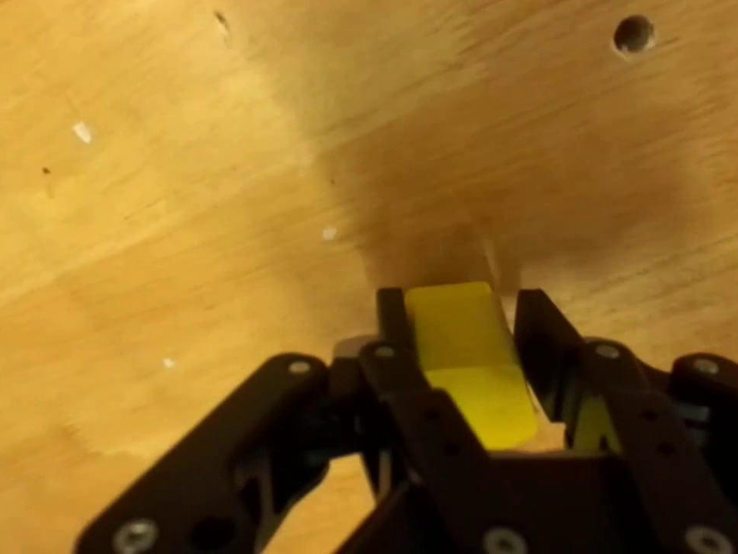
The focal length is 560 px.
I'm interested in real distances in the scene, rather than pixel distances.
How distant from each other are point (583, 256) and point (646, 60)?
5.9 cm

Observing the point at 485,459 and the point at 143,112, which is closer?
the point at 485,459

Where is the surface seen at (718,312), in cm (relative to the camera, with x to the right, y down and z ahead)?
(11.5, 1.2, 18.6)

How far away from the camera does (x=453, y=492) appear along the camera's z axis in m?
0.076

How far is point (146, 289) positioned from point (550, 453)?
15.2 centimetres

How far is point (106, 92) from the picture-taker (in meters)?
0.167

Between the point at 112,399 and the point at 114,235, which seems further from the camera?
the point at 112,399

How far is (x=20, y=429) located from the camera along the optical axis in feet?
0.774

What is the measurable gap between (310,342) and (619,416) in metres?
0.126

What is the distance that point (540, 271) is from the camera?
0.604 ft

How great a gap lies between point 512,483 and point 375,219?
0.351 feet

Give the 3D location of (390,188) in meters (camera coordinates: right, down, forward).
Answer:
(0.007, -0.027, 0.175)

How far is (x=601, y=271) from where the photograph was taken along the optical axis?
0.182m

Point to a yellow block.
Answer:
(481, 403)

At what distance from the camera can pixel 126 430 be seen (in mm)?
232

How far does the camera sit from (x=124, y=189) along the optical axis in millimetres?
181

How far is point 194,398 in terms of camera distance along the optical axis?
220mm
